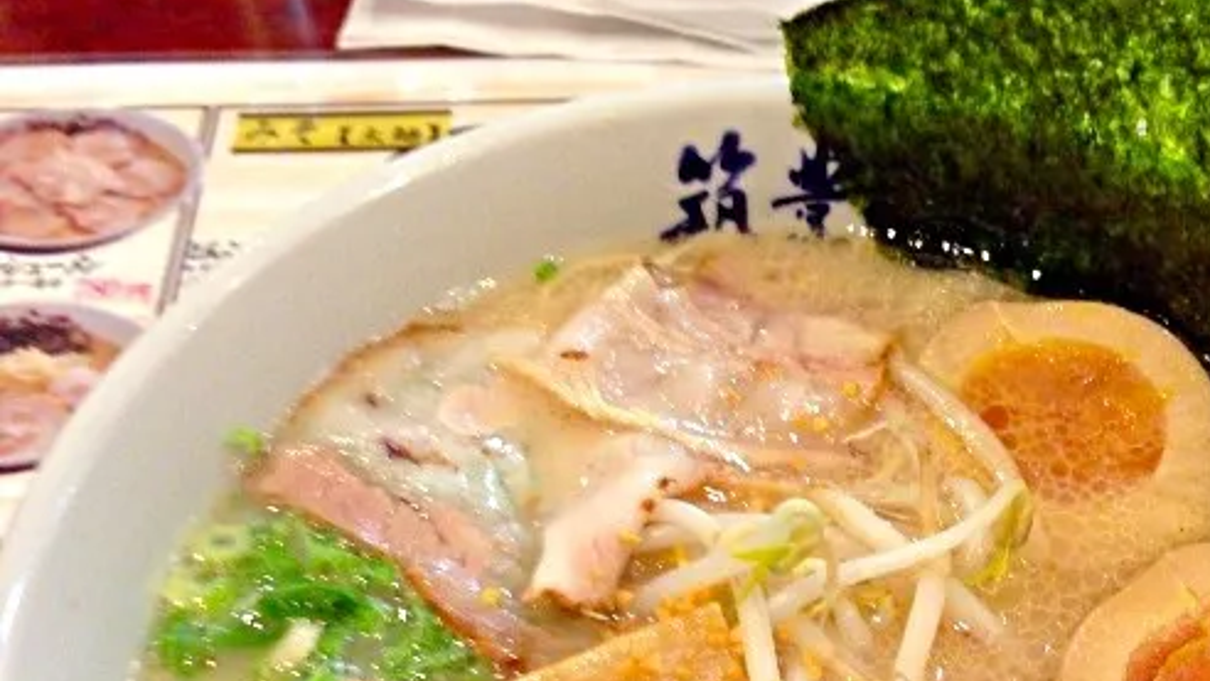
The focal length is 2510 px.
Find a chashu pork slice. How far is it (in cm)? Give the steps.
Location: (714, 372)
Edge pixels: (517, 357), (876, 397)
Apparent span = √((876 - 517)² + (397 - 357)²) = 361 px
Actual span ≈ 5.4 cm
Distance from the camera = focal length · actual span / apparent span = 2510 · 5.4 / 361 = 37.5 cm
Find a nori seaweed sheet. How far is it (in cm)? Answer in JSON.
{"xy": [1191, 158], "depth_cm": 35.5}
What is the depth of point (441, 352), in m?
0.378
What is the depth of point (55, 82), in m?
0.454
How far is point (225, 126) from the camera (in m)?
0.445
